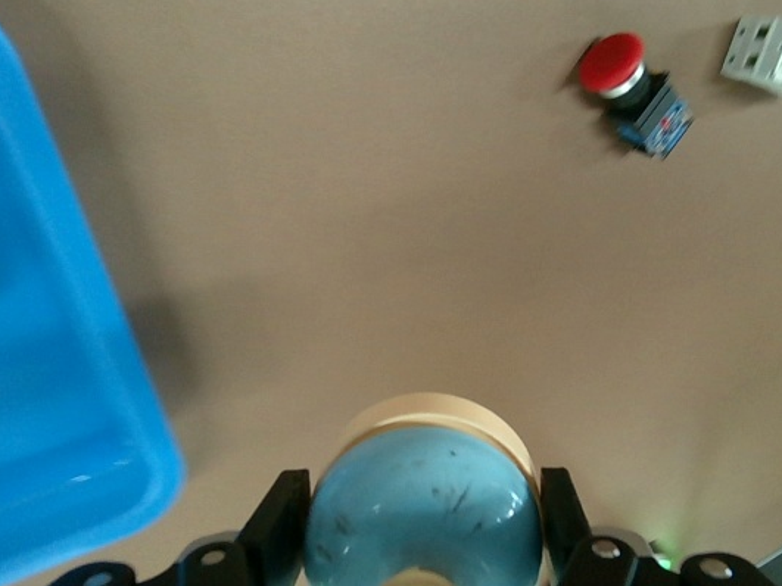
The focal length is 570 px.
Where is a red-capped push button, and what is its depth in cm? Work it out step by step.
Position in the image: (610, 64)
Edges: (580, 82), (642, 45)
Apparent size = √((642 − 580)² + (82 − 45)²) = 72 px
Real size ≈ 3.8 cm
Depth = focal length × real size / apparent size = 570 × 3.8 / 72 = 30.1 cm
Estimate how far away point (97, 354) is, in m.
0.250
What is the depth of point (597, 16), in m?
0.329
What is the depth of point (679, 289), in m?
0.465
